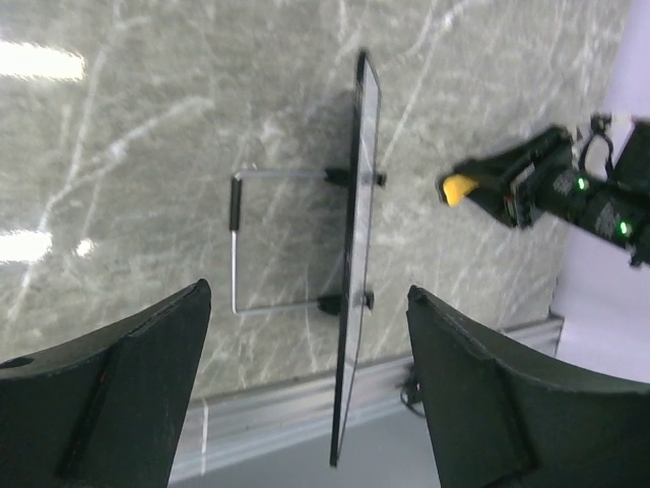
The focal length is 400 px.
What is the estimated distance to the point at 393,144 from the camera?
0.464 meters

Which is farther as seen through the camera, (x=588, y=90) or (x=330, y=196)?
(x=588, y=90)

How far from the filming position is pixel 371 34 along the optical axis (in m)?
0.412

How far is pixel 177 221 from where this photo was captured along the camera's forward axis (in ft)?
1.216

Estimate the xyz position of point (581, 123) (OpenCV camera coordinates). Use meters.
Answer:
(0.413, -0.197, 0.630)

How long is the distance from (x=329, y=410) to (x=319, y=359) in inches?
3.37

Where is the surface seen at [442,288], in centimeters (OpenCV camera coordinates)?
(17.2, 6.0, 57.6)

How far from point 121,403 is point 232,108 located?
1.071ft

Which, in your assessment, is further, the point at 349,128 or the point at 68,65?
the point at 349,128

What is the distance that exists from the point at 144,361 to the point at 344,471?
583mm

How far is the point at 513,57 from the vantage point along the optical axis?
1.698 ft

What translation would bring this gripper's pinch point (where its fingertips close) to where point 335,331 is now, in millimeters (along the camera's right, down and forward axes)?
(21, 90, 352)

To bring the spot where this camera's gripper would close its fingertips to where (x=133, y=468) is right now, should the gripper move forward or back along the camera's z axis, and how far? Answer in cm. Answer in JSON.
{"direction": "back", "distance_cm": 5.8}

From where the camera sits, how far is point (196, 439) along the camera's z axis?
44.4cm

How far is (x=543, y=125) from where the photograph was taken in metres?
0.586

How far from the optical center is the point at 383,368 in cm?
56.0

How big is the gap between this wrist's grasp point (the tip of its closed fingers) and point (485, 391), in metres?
0.084

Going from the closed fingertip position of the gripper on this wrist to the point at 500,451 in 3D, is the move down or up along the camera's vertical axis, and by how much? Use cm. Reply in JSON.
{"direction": "down", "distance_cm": 1.8}

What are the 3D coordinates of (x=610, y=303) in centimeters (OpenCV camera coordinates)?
(51.2, 10.1, 70.0)

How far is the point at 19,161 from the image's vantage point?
30.2cm

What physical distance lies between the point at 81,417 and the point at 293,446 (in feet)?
1.648

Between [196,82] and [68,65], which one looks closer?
[68,65]

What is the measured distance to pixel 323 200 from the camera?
0.440 m

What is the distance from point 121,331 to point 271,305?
35.3 centimetres

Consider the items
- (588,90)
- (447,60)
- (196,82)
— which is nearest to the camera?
(196,82)

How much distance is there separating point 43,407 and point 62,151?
0.315 m

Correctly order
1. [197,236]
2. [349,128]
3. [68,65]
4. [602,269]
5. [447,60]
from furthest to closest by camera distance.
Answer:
[602,269], [447,60], [349,128], [197,236], [68,65]
